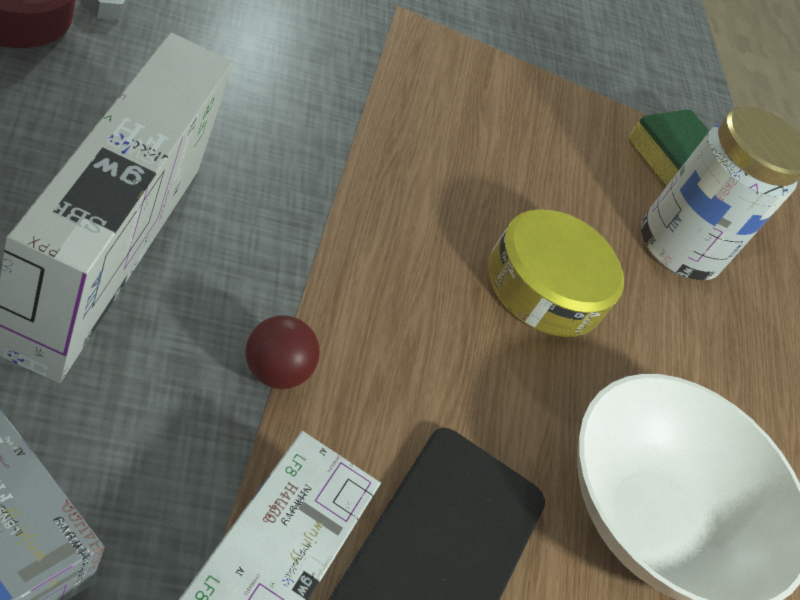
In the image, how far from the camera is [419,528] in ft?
1.878

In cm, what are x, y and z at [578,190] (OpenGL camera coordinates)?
(13.1, 8.1, -81.5)

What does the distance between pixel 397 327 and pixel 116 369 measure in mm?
172

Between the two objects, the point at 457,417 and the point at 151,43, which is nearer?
the point at 457,417

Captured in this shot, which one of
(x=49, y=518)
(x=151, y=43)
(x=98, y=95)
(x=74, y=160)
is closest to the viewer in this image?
(x=49, y=518)

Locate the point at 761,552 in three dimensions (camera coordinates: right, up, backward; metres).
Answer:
(0.207, -0.144, -0.633)

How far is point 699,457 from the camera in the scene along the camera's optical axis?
2.201 feet

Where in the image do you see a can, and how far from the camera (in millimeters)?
[555, 273], 694 millimeters

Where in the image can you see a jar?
(723, 193)

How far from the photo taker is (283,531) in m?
0.510

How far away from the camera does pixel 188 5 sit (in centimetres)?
78.4

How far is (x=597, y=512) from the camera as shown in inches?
22.76

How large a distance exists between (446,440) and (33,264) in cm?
24.2

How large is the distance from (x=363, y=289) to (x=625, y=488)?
0.640 ft

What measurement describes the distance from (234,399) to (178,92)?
0.166m

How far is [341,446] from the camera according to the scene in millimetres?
597

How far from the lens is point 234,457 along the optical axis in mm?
569

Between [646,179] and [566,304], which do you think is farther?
[646,179]

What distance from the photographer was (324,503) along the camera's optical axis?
52.7cm
